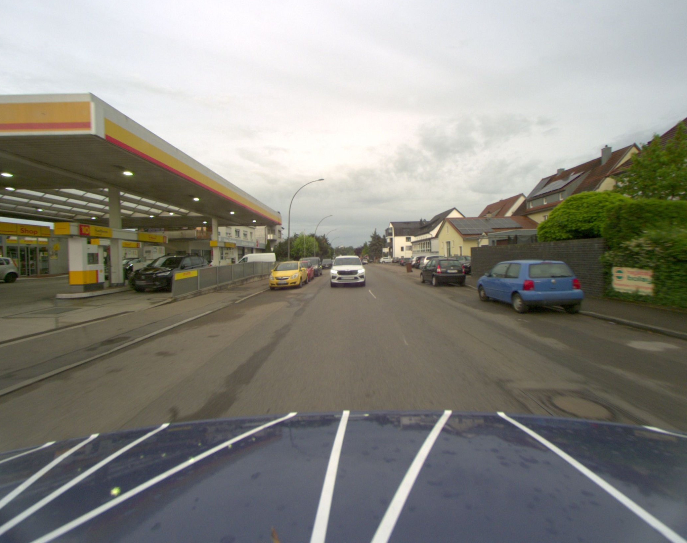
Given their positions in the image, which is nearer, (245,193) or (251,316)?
(251,316)

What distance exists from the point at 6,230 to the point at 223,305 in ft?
67.7

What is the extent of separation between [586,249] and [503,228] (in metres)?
29.3

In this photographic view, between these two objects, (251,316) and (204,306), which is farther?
(204,306)

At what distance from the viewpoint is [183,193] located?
50.5 feet

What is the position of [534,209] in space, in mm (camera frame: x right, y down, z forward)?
(24671, -7965, 38303)

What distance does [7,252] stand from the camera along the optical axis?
67.8 feet

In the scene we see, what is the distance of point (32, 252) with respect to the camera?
73.4ft

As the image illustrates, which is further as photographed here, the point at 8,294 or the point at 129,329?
the point at 8,294

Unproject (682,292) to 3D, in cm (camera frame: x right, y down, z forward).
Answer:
(818, 49, 719)

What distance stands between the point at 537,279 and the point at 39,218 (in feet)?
108

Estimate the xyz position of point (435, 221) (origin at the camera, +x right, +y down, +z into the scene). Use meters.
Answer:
(22.25, -12.13, 72.20)

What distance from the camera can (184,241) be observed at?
32193 millimetres

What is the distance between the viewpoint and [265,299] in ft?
43.5

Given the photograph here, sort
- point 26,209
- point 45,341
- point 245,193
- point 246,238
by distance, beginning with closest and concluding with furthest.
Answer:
point 45,341 → point 245,193 → point 26,209 → point 246,238

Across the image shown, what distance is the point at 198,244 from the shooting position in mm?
34678

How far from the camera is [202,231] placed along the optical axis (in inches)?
1335

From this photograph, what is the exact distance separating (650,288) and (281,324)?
9.86 m

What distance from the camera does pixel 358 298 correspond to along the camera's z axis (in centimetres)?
1228

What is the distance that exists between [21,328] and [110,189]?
26.2ft

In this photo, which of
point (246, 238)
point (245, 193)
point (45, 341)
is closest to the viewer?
point (45, 341)

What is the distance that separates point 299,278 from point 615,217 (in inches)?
507

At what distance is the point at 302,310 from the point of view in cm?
991
